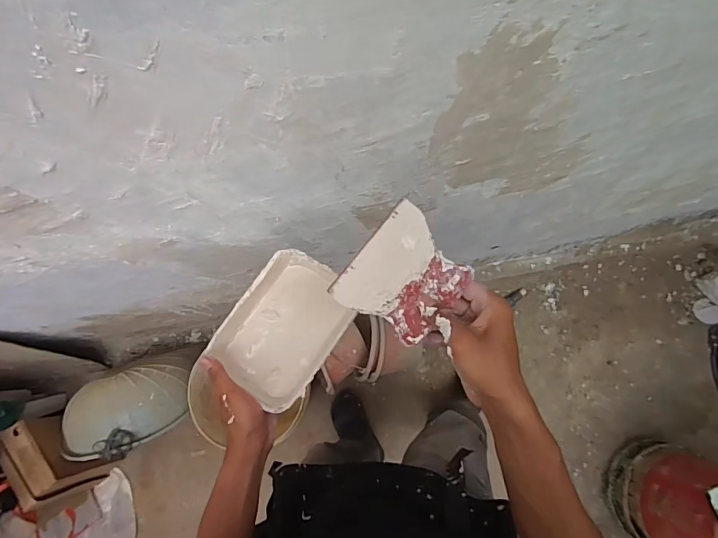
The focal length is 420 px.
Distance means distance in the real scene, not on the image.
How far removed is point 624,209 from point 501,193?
0.489 m

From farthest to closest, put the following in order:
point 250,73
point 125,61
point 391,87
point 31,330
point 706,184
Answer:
1. point 31,330
2. point 706,184
3. point 391,87
4. point 250,73
5. point 125,61

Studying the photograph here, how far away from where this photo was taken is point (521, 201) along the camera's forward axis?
82.1cm

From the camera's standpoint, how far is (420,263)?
410mm

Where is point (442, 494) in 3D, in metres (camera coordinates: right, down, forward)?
(0.107, 0.288, 0.543)

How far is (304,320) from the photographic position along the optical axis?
1.694 ft

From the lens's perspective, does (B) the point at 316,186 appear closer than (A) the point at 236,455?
No

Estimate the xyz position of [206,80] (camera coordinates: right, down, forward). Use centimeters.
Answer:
(-12.4, -15.4, 34.7)

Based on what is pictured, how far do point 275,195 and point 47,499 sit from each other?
1184 mm

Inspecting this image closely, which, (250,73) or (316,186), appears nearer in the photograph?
(250,73)

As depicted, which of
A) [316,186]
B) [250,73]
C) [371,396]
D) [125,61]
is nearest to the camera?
[125,61]

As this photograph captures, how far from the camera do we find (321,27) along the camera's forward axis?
0.316 m

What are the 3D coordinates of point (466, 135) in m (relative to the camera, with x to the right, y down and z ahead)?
(0.132, -0.163, 0.520)

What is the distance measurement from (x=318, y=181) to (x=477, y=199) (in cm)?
34.0

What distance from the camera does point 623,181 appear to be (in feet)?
2.733

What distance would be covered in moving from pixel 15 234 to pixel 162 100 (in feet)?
1.185

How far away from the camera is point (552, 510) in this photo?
1.181 feet

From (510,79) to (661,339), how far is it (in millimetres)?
1565

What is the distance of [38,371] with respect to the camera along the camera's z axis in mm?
1477

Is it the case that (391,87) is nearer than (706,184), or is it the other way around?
(391,87)

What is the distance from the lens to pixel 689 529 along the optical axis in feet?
3.633

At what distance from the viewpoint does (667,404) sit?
154.0 cm

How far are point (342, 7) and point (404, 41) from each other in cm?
6.4
